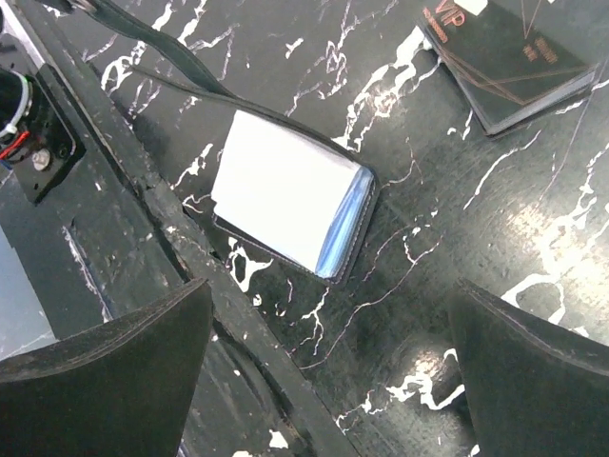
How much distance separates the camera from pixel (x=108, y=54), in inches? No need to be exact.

Roughly 15 inches from the viewpoint.

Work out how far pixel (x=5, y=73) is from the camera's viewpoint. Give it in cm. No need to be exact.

Looks like 38 centimeters.

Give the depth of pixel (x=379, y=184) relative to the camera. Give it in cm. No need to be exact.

Its depth is about 24 centimeters.

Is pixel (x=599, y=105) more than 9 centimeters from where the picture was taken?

Yes

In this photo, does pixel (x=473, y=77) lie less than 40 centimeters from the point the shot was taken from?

Yes

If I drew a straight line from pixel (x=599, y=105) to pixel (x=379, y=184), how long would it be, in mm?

That's roughly 116 millimeters.

